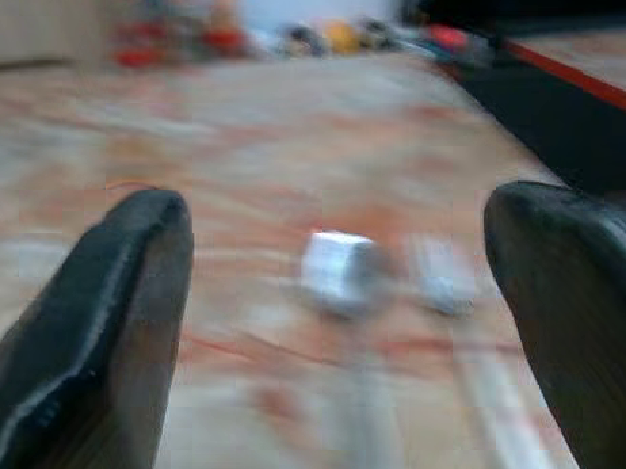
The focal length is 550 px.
Query: What is the depth value of the spoon at <336, 270>, in m?
Result: 0.319 m.
Query: Please compare pixel <190, 183> and pixel <388, 282> and say which is nearer to the camera.
Result: Pixel <388, 282>.
Query: Let me know the depth of pixel <408, 366>. (in m)
Result: 0.243 m.
Query: From where the camera stands, is pixel <239, 334> or pixel <319, 255> closer?
Result: Pixel <239, 334>.
Query: Estimate, in the real 3D scene, the distance from the spoon at <336, 270> to pixel <388, 282>. (in m)
Result: 0.032 m.
Query: When you look at this picture and think about how far things are from the camera, which would you say is nearer, pixel <189, 95> or pixel <485, 424>?
Result: Pixel <485, 424>.
